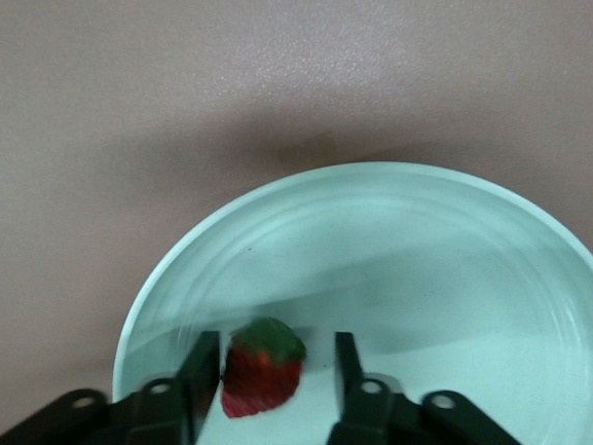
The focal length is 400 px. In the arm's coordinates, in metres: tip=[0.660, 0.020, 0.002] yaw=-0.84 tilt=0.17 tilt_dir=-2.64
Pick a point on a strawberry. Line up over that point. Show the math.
Strawberry: at (263, 369)
Going straight down, the gripper lands at: (276, 353)
Error right in the picture ≈ -0.001 m
Error up in the picture ≈ 0.011 m, ignoring height (the point only appears below the landing spot because of the viewpoint)
Picture right, in the arm's axes = (cos(yaw), sin(yaw)) = (cos(-0.84), sin(-0.84)) = (0.667, -0.745)
Picture up, in the arm's axes = (-sin(yaw), cos(yaw)) = (0.745, 0.667)
Move = error right × picture right + error up × picture up = -0.001 × (0.667, -0.745) + 0.011 × (0.745, 0.667) = (0.008, 0.008) m
Target = tip + move = (0.660, 0.020) + (0.008, 0.008) = (0.668, 0.028) m
Length of the move = √(0.008² + 0.008²) = 0.011 m
Lined up already (within 0.02 m)? 0.011 < 0.02, so yes
